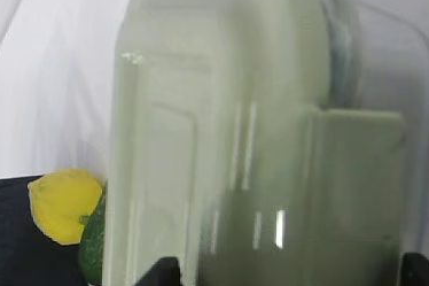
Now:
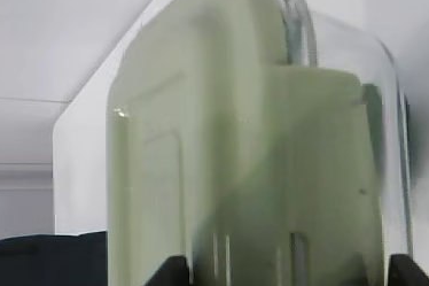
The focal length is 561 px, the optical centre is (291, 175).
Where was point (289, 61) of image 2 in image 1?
moved
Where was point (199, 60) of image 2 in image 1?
moved
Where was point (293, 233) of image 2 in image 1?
moved
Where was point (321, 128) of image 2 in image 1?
moved
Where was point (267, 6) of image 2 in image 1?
moved
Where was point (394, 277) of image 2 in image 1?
on the gripper
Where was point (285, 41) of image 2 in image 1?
moved
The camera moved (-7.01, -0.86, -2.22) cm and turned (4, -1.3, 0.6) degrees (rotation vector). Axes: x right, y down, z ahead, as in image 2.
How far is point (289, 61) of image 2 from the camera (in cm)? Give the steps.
Same point in image 1: it moved, so can't triangulate
Depth ≈ 10.5 cm
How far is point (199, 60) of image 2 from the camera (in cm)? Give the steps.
Same point in image 1: it moved, so can't triangulate
Depth ≈ 11.5 cm
